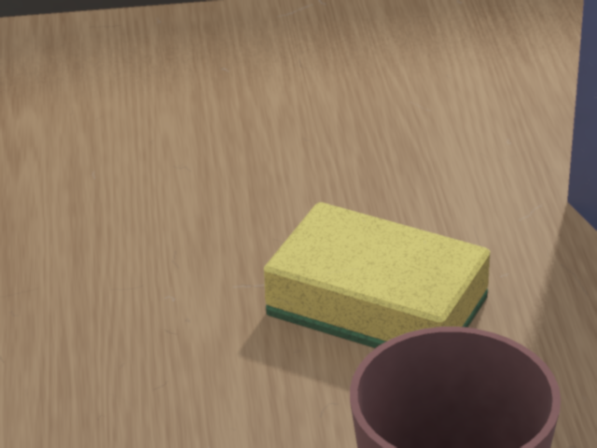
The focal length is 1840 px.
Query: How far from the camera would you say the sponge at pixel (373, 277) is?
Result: approximately 870 mm
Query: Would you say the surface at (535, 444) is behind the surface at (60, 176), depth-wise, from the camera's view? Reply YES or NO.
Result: NO
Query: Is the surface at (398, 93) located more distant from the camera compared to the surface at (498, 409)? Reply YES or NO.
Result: YES
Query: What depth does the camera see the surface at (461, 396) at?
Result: approximately 738 mm
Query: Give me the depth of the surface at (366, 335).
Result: approximately 874 mm
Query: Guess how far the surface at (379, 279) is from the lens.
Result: approximately 869 mm
